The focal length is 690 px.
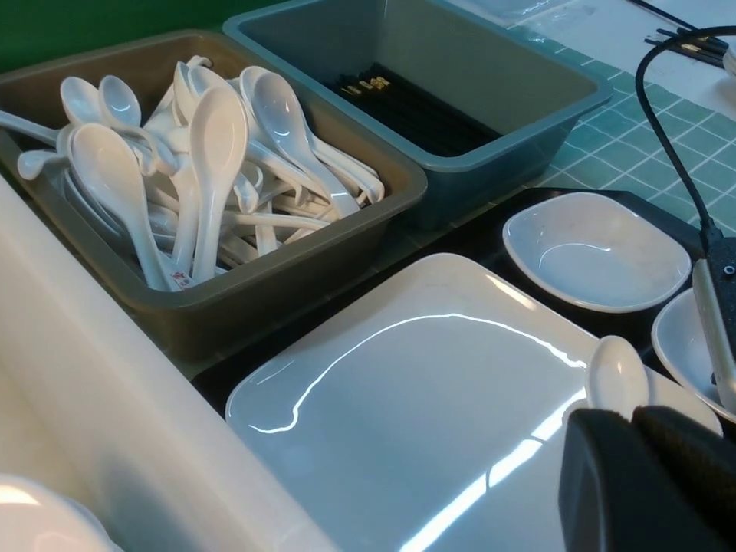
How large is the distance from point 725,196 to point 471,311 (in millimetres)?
326

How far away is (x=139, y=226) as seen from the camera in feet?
1.50

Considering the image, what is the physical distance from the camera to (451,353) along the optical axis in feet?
1.57

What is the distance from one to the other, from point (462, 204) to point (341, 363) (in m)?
0.19

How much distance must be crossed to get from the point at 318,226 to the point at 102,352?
21.5 cm

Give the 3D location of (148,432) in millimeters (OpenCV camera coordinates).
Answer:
(-86, 61, 268)

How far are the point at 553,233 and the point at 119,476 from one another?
1.285 feet

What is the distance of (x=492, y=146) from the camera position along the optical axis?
530 mm

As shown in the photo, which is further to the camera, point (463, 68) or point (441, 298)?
point (463, 68)

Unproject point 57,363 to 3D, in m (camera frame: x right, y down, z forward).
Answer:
(-0.151, 0.043, 0.336)

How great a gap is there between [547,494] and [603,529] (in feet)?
1.11

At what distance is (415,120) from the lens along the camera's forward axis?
2.311 ft

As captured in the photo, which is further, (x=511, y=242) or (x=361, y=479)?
(x=511, y=242)

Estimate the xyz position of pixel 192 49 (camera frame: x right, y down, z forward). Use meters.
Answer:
(-0.159, -0.205, 0.628)

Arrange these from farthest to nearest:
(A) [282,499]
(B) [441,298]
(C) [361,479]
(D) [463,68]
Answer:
(D) [463,68] → (B) [441,298] → (C) [361,479] → (A) [282,499]

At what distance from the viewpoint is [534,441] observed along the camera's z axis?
43.2 centimetres

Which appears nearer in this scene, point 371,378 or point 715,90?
point 371,378

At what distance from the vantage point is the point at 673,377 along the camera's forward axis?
465 mm

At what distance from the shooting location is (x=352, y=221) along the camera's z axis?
447 millimetres

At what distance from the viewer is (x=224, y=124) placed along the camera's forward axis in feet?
1.58

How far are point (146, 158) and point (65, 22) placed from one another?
0.585 ft

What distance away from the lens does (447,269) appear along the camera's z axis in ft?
1.73

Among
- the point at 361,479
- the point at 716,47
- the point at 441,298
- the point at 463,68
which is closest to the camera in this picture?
the point at 361,479
